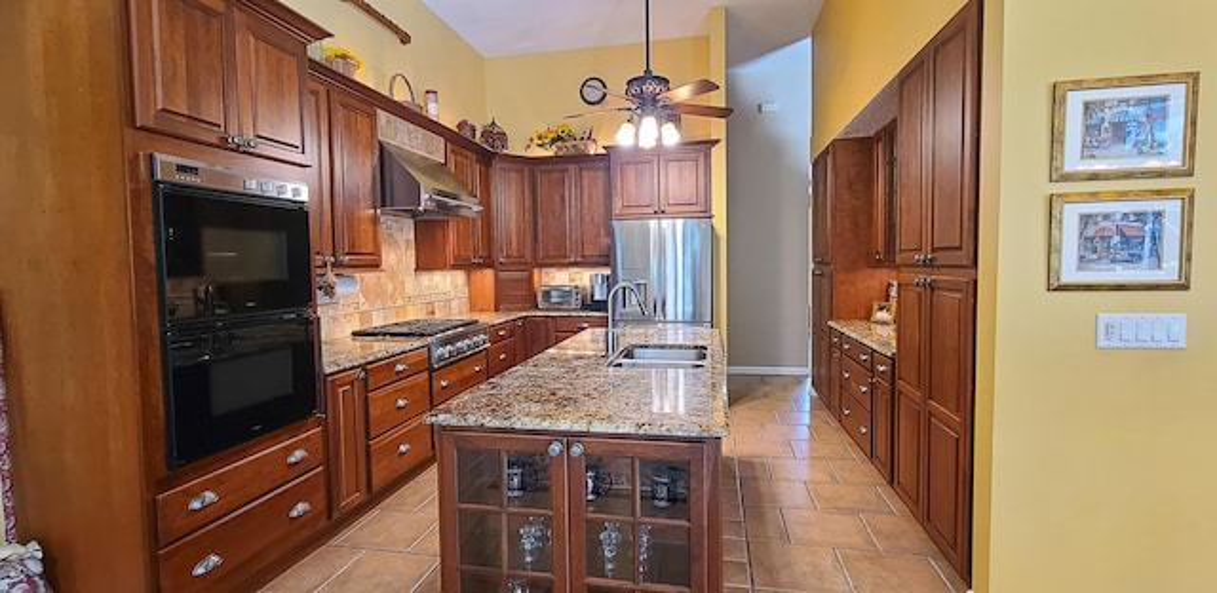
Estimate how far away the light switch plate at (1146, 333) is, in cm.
185.4
